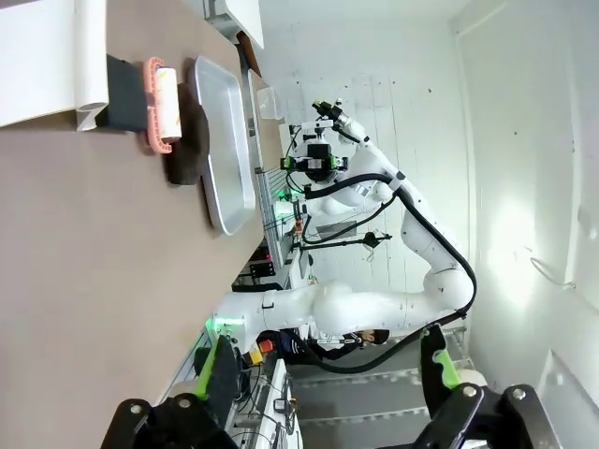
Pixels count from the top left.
### Give me the range from the camera to the spot at 474,149. (Unit: feet) Answer in JSON.
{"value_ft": 9.8}

### What's the range from the camera to the spot at 318,419, in feet? Answer in JSON.
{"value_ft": 9.3}

### So which is further, the spot at 442,54 or the spot at 510,202? Answer in JSON.
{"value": "spot at 442,54"}

### I'd like the distance from the camera to the spot at 430,384. (Unit: feet) Answer in JSON.
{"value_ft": 0.3}

